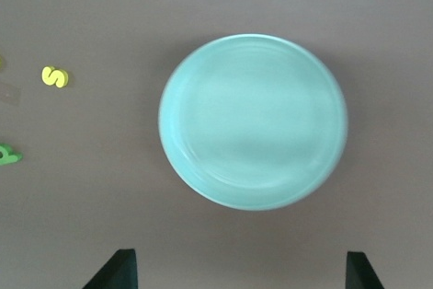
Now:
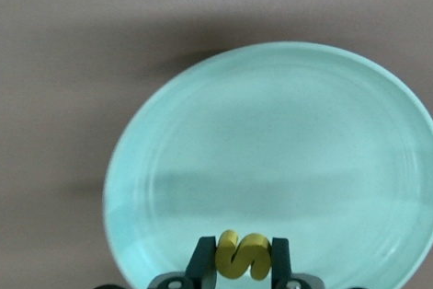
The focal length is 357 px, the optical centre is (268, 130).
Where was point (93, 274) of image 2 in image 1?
[140, 147]
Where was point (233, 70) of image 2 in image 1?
[240, 45]
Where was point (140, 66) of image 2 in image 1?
[193, 35]
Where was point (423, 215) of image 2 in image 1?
[329, 147]
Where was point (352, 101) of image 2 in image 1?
[300, 75]
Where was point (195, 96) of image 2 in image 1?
[218, 55]
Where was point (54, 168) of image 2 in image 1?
[136, 80]
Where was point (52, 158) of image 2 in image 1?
[137, 74]
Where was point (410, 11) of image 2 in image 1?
[339, 33]
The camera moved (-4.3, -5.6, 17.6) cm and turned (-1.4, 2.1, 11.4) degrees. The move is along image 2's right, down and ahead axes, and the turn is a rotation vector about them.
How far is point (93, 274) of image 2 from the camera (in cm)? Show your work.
Match in image 1: (140, 147)
Lens distortion: small
Without the rotation = (140, 147) rotated by (1.4, -2.1, -11.4) degrees = (130, 165)
Shift in y = 165 − 274 = -109 px
Pixels from centre = 165 − 130 = 35 px
Depth = (focal length × move down − pixels from centre × move ahead) ÷ shift = (357 × (-5.6) − 35 × 17.6) ÷ (-109) = (-1999.2 − 616) ÷ (-109) = -2615.2 ÷ (-109) = 24.0 cm
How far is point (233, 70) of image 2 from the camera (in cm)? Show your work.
Match in image 1: (240, 45)
Lens distortion: small
Without the rotation = (240, 45) rotated by (1.4, -2.1, -11.4) degrees = (209, 44)
Shift in y = 44 − 70 = -26 px
Pixels from centre = 44 − 130 = -86 px
Depth = (focal length × move down − pixels from centre × move ahead) ÷ shift = (357 × (-5.6) − (-86) × 17.6) ÷ (-26) = (-1999.2 − (-1513.6)) ÷ (-26) = -485.6 ÷ (-26) = 18.7 cm
